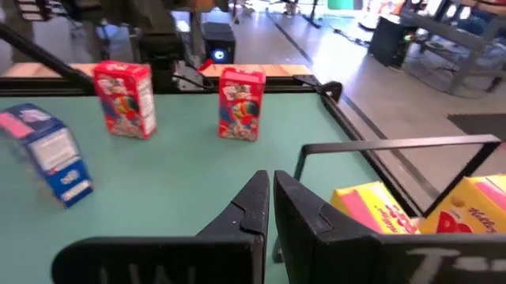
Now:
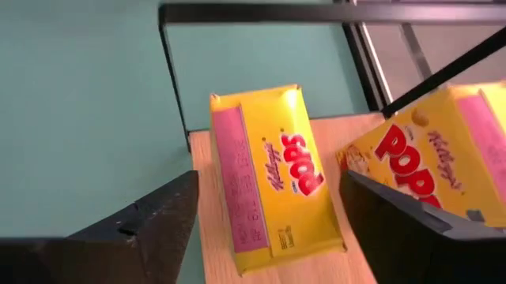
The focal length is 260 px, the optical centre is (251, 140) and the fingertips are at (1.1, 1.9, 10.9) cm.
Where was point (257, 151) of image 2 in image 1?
[374, 213]
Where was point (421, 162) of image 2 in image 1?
[472, 232]
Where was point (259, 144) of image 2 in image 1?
[374, 209]
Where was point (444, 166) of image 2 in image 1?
[491, 230]
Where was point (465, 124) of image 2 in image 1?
[488, 198]
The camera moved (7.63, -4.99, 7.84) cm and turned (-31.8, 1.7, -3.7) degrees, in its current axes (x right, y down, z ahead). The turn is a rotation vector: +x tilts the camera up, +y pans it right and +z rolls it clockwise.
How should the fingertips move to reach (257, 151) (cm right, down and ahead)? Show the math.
Match in image 1: (374, 213)
Lens distortion: small
Without the rotation = (374, 213) rotated by (31.8, -1.7, 3.7) degrees = (364, 73)
Shift in x = 364 - 257 = 107 px
Pixels from centre = 364 - 251 = 113 px
Depth = (focal length · move right - pixels from centre · move ahead) / shift = (260 · 7.63 - 113 · 7.84) / 107 = (1983.8 - 885.92) / 107 = 1097.88 / 107 = 10.3 cm
Right of the camera = (x - centre x) · depth / focal length = (257 - 251) · 10.3 / 260 = 0.2 cm
Down from the camera = (y - centre y) · depth / focal length = (151 - 140) · 10.3 / 260 = 0.4 cm
From the fingertips = (right, down, depth) - fingertips = (0.2, 0.4, 10.3) - (1.1, 1.9, 10.9) = (-0.9, -1.5, -0.6) cm
Between the fingers? maybe
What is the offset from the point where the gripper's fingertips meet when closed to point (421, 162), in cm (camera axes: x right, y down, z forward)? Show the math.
Match in image 1: (472, 232)
Lens distortion: small
Without the rotation = (472, 232) rotated by (31.8, -1.7, 3.7) degrees = (448, 96)
Shift in y = 96 - 162 = -66 px
Pixels from centre = 96 - 140 = -44 px
Depth = (focal length · move down - pixels from centre · move ahead) / shift = (260 · (-4.99) - (-44) · 7.84) / (-66) = (-1297.4 - (-344.96)) / (-66) = -952.44 / (-66) = 14.4 cm
Right of the camera = (x - centre x) · depth / focal length = (421 - 251) · 14.4 / 260 = 9.4 cm
Down from the camera = (y - centre y) · depth / focal length = (162 - 140) · 14.4 / 260 = 1.2 cm
From the fingertips = (right, down, depth) - fingertips = (9.4, 1.2, 14.4) - (1.1, 1.9, 10.9) = (8.3, -0.7, 3.5) cm
Between the fingers? no
